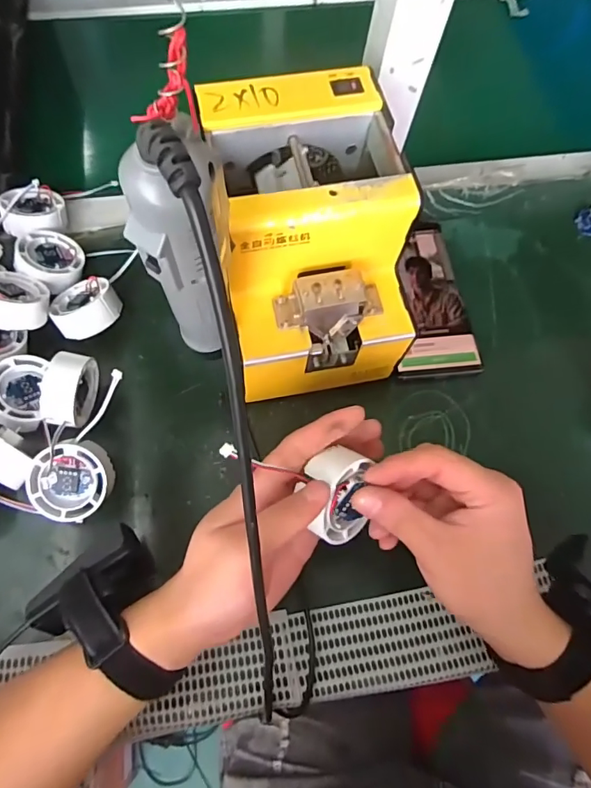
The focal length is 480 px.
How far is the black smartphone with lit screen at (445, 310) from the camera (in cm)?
43.0
